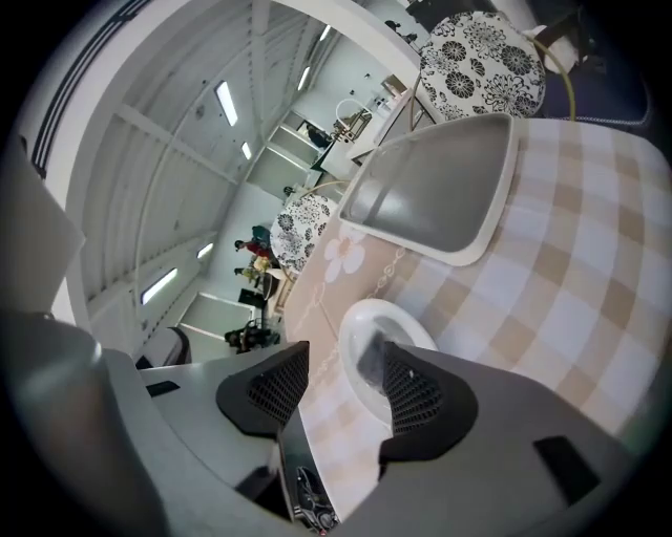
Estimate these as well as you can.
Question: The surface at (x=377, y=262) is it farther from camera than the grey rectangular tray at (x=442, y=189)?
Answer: Yes

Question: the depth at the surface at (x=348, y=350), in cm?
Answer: 21.2

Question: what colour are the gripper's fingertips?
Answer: black

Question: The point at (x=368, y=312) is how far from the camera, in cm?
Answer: 20.8

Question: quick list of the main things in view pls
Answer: gripper fingers, dish, tray, checked tablecloth, patterned round chairs, ceiling lights

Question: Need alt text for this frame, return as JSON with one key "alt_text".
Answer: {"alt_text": "Wide-angle view past a gripper's two dark fingers toward a table with a checked cloth, a white dish and a rectangular tray, in a large white-walled room."}

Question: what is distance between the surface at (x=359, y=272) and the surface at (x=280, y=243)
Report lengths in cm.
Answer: 55.2

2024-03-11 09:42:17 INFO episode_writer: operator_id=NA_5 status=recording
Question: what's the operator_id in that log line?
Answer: The operator_id is NA_5.

